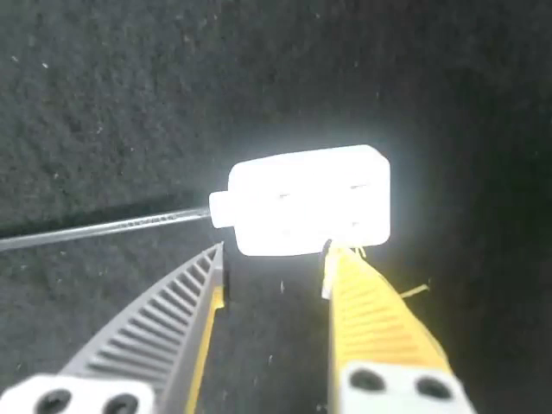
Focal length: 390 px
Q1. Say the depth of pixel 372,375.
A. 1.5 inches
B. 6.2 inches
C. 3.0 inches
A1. C. 3.0 inches

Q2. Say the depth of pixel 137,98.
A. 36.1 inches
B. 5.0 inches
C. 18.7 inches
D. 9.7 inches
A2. B. 5.0 inches

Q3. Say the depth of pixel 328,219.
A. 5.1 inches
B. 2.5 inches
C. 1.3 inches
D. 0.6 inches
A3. A. 5.1 inches

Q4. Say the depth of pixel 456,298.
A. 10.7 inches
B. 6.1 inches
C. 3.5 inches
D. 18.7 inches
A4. B. 6.1 inches

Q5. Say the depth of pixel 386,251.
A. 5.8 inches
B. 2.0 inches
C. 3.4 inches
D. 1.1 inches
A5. A. 5.8 inches

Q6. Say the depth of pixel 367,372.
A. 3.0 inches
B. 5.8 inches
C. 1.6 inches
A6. A. 3.0 inches

